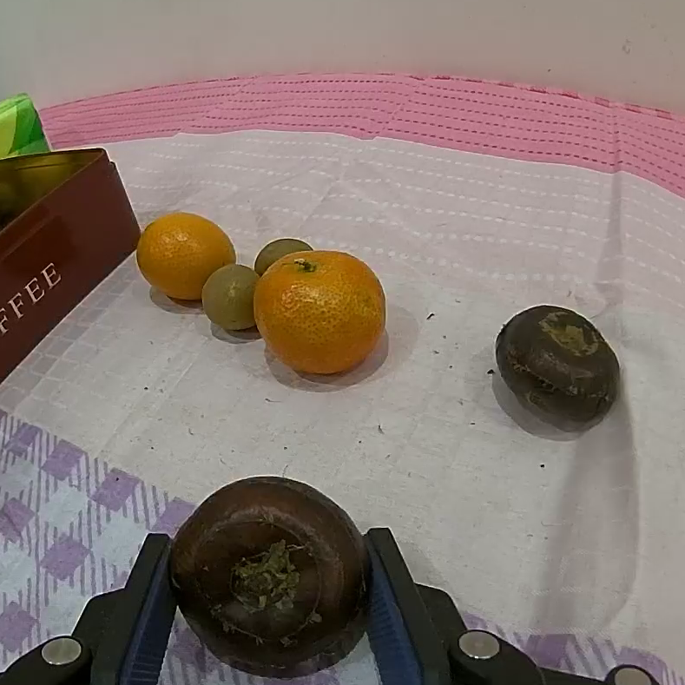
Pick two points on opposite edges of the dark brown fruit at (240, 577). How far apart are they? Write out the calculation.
Physical size ≈ 3.9 cm
Edges: (171, 577), (366, 577)
Size in pixels = 366 − 171 = 195 px
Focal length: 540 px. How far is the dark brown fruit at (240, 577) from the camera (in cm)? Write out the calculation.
Depth = focal length × physical size ÷ size in pixels = 540 × 3.9 ÷ 195 = 10.8 cm
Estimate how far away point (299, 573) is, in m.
0.099
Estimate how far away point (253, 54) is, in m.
0.425
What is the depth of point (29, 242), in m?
0.199
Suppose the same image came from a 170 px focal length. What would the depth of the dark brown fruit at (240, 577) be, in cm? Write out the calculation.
Depth = focal length × physical size ÷ size in pixels = 170 × 3.9 ÷ 195 = 3.4 cm
